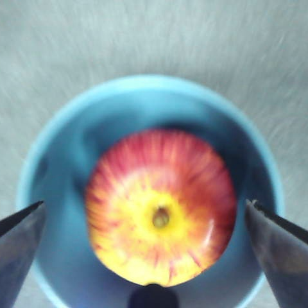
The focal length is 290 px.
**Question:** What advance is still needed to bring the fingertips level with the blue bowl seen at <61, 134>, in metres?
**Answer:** Something like 0.020 metres.

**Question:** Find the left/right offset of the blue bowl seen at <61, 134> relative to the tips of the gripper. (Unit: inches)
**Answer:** 1.7 inches left, more or less.

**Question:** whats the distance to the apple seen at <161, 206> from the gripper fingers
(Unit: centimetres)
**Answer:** My estimate: 1.1 centimetres.

